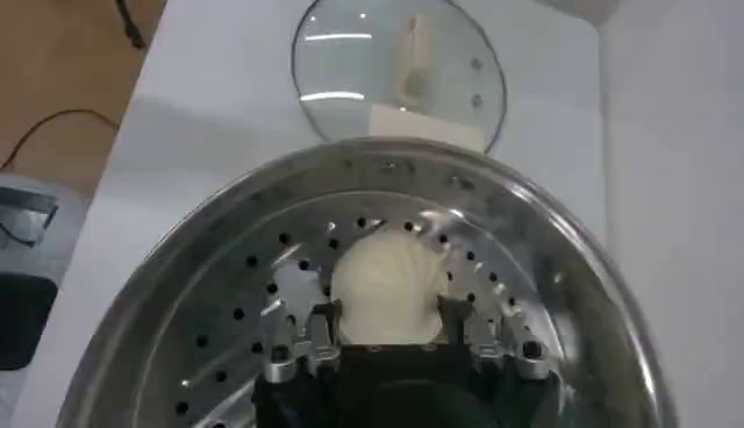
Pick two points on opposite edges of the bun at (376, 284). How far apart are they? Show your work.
Actual span ~ 6.6 cm
Edges: (331, 286), (447, 283)
Span in pixels = sqrt((447 - 331)**2 + (286 - 283)**2) = 116 px
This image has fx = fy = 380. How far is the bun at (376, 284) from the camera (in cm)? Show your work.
Distance from the camera = focal length * actual span / span in pixels = 380 * 6.6 / 116 = 21.6 cm
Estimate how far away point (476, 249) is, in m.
0.268
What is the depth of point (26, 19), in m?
1.105
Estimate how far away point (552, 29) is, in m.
0.582
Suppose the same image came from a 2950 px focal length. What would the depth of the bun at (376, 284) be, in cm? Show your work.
Distance from the camera = focal length * actual span / span in pixels = 2950 * 6.6 / 116 = 167.8 cm
